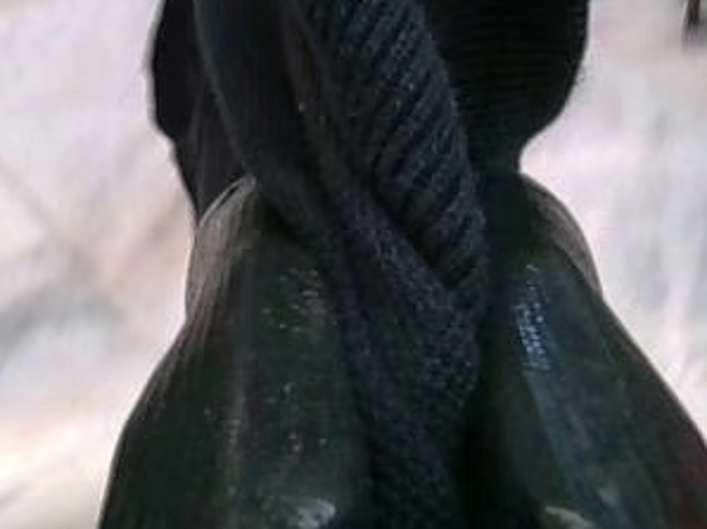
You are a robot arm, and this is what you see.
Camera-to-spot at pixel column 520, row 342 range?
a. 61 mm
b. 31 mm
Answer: a. 61 mm
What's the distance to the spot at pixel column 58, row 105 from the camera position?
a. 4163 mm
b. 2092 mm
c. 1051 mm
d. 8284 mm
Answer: c. 1051 mm
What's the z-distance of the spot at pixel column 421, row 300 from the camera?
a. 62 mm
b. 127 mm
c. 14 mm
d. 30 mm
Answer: a. 62 mm
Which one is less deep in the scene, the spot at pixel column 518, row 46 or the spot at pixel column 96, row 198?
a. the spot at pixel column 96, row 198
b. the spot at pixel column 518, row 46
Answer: b. the spot at pixel column 518, row 46
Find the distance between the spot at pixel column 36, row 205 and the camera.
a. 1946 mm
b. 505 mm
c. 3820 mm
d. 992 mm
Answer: d. 992 mm
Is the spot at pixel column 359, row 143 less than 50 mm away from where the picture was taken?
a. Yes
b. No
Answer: b. No
